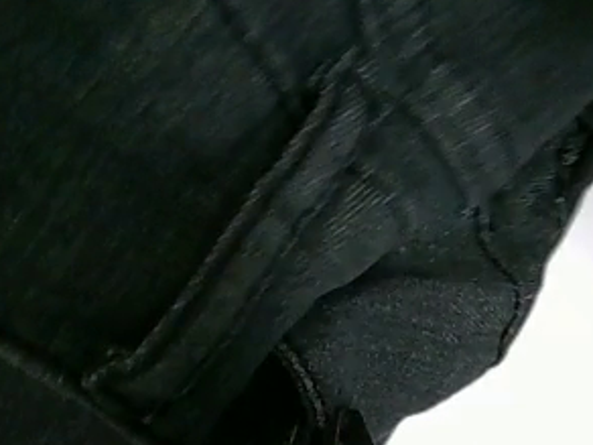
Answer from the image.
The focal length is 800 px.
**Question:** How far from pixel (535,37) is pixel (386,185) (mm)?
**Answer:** 47

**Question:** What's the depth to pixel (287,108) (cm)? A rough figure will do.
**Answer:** 15

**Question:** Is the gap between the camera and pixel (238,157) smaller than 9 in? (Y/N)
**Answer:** Y

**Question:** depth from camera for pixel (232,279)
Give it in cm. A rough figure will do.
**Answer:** 15

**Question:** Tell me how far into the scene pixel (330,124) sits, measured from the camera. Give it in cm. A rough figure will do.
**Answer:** 16

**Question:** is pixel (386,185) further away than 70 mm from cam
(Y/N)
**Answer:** Y

